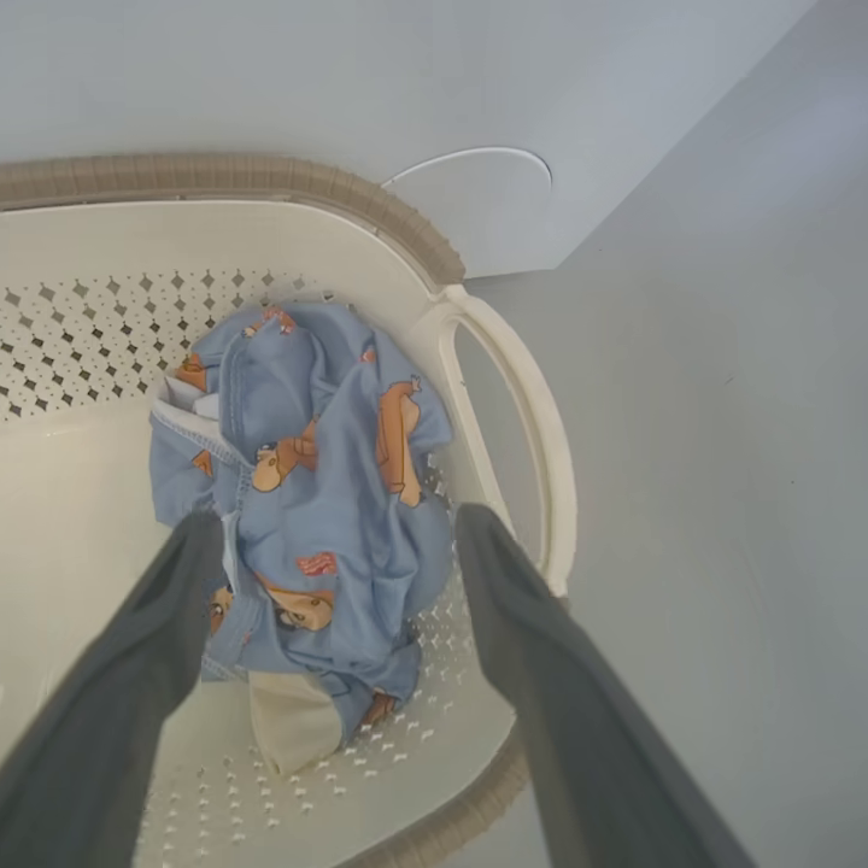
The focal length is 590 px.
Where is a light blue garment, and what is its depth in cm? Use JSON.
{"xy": [332, 538], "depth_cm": 20.7}
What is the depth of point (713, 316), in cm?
41.3
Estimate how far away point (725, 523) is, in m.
0.360
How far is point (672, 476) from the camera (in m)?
0.365
